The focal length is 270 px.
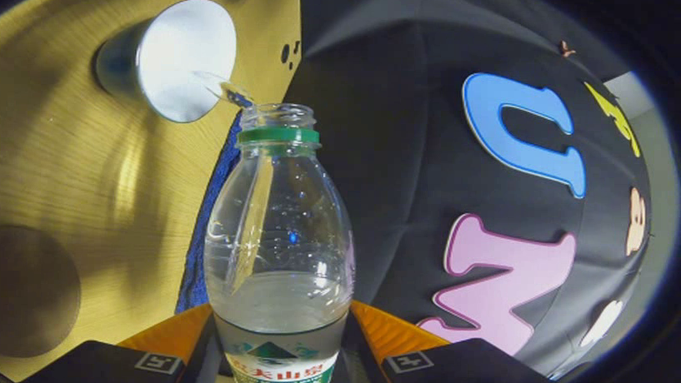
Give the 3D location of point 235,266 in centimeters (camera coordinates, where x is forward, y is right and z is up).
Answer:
(9.2, -3.8, -3.1)

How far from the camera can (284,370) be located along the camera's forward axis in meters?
0.094

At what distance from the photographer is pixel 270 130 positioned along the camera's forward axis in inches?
3.94

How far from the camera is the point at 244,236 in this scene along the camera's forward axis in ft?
0.305

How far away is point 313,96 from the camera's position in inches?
22.14

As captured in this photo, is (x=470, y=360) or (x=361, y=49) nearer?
(x=470, y=360)

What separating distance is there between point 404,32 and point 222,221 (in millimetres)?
620

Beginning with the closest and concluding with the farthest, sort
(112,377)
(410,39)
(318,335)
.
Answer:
(112,377)
(318,335)
(410,39)

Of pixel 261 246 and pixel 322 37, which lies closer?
pixel 261 246

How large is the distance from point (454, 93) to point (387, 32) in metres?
0.208

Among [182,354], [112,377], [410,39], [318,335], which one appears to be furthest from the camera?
[410,39]

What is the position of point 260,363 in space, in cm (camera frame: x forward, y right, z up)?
(9.3, -3.0, -8.4)

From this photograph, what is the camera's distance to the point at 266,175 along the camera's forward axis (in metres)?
0.099

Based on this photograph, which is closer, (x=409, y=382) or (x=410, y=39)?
(x=409, y=382)

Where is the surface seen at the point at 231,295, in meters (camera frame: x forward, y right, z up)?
(0.092, -0.041, -0.045)

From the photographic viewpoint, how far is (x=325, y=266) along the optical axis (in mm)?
100

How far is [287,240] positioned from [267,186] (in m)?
0.024

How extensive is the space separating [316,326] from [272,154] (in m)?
0.080

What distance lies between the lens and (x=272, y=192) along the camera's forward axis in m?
0.098

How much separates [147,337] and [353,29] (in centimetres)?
65.8

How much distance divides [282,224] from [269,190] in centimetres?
1.5

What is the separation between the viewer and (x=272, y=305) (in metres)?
0.092

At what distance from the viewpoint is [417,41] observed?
1.687ft
